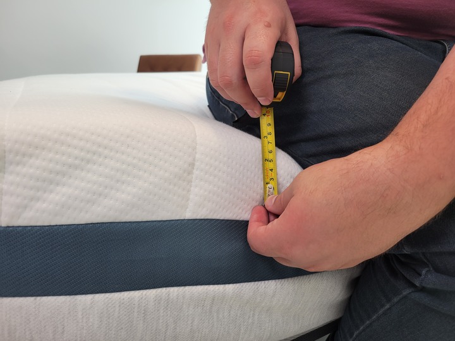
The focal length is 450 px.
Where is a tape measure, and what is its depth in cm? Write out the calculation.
Location: (268, 114)
Opposite edges: (264, 201), (284, 42)
Size in the image = sqrt((284 - 264)^2 + (201 - 42)^2) = 160 px
True size ≈ 17.3 cm
Distance = focal length * true size / size in the image = 450 * 17.3 / 160 = 48.7 cm
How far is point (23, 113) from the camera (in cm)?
40.5
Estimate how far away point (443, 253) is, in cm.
44.9
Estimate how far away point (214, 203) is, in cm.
45.6
